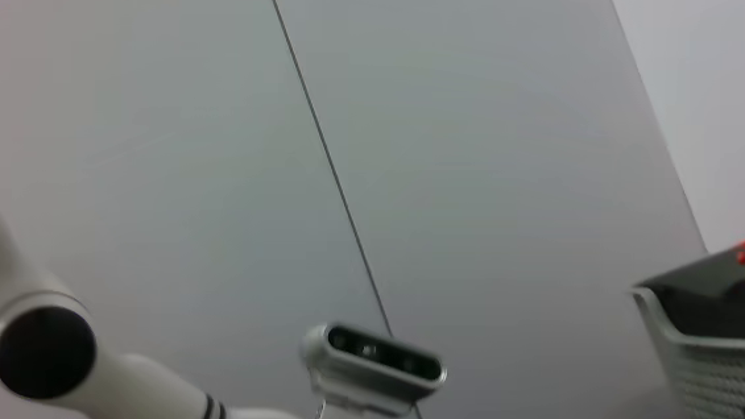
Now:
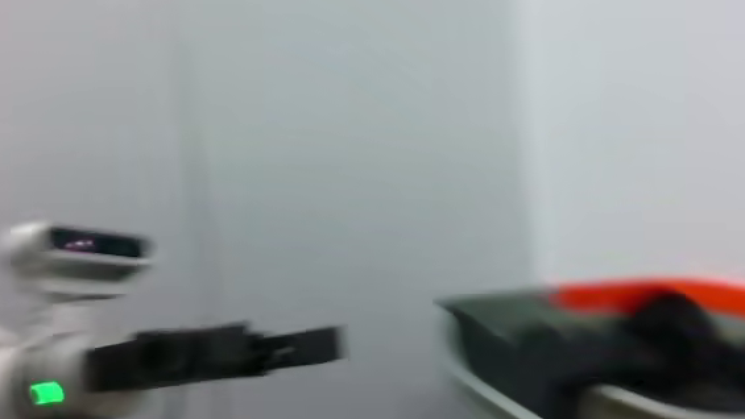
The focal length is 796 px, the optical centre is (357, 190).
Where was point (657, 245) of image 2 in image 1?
out of view
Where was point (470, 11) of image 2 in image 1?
[541, 18]
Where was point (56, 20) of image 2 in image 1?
[182, 142]
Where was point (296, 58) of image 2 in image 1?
[397, 110]
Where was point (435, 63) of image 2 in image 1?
[525, 75]
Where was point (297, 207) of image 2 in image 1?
[441, 245]
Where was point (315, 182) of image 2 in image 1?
[450, 217]
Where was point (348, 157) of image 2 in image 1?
[473, 185]
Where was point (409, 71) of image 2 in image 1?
[503, 90]
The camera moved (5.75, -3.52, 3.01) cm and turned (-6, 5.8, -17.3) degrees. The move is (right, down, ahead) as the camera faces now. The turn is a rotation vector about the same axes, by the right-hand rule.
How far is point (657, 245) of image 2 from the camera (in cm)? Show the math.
Same point in image 1: out of view, so can't triangulate
Depth by eye ~ 78.9 cm
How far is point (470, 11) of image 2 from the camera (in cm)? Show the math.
Same point in image 1: (541, 18)
Lens distortion: small
Without the rotation = (541, 18) rotated by (6, -5.8, 17.3) degrees = (517, -14)
Disparity in x = 517 - 470 = 47 px
Pixels from centre = 517 - 357 = 160 px
Depth = (focal length * move right - pixels from centre * move ahead) / disparity = (796 * 5.75 - 160 * 3.01) / 47 = (4577 - 481.6) / 47 = 4095.4 / 47 = 87.1 cm
